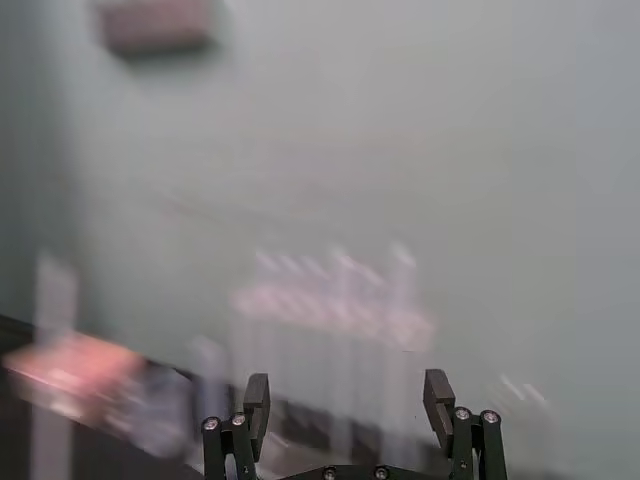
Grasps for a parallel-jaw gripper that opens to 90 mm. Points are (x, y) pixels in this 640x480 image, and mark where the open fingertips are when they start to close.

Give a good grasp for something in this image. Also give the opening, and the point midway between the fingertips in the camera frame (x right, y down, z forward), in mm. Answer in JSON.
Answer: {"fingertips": [[113, 416], [191, 392]], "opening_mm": 79, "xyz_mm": [-181, 169, 418]}

